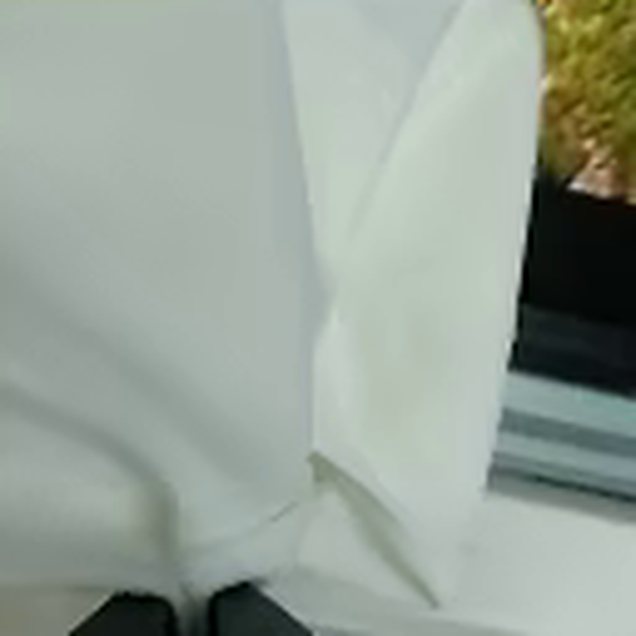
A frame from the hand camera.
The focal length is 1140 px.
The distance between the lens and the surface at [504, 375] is 36.2 cm.
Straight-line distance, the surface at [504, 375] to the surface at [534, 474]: 5.3 cm.
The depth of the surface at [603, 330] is 37.9 cm.
